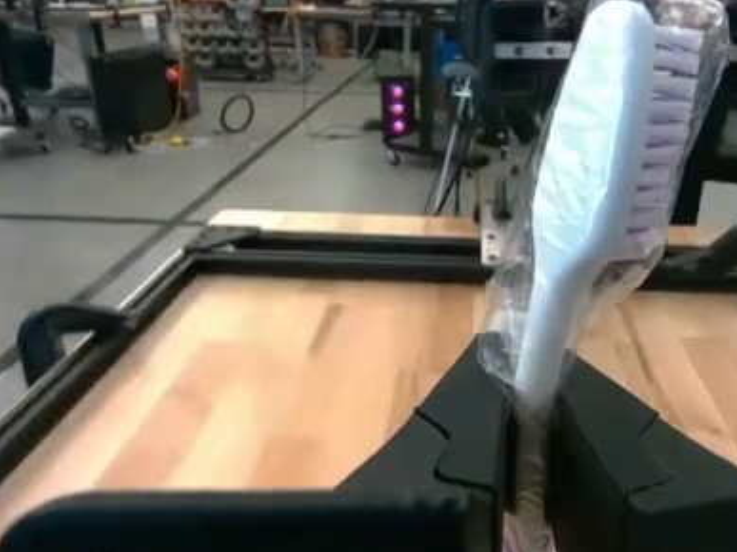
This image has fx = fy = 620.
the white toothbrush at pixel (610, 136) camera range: 0.074 meters.
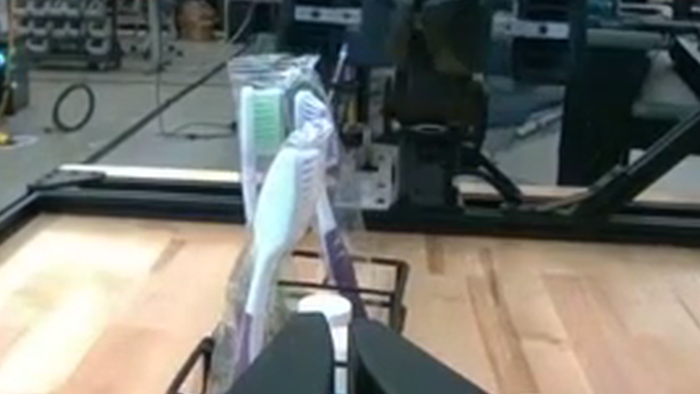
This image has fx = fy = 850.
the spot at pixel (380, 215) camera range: 0.806 meters.
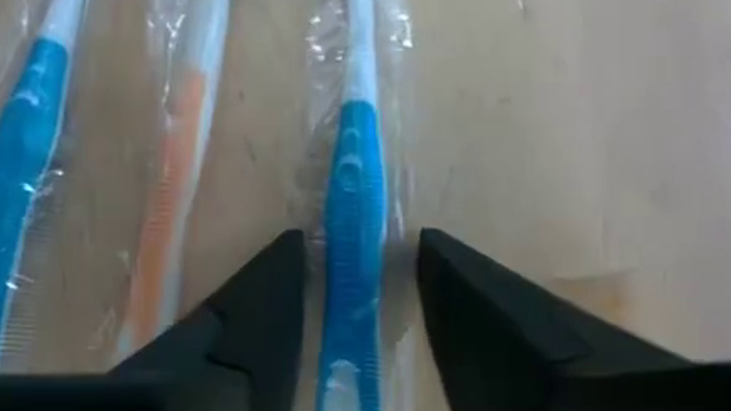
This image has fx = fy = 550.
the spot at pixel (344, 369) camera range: 0.097 meters.
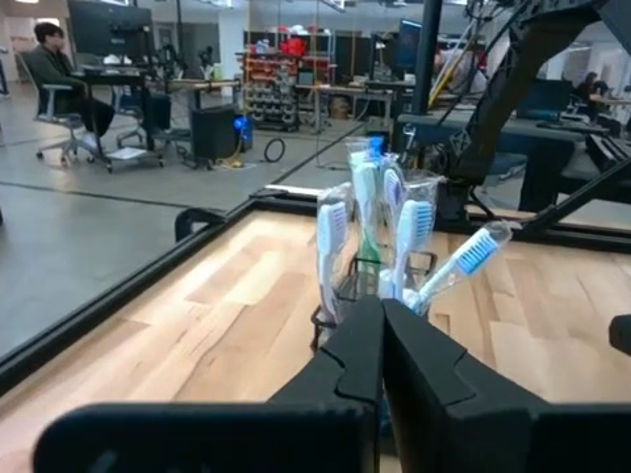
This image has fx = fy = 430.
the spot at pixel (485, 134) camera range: 0.634 meters.
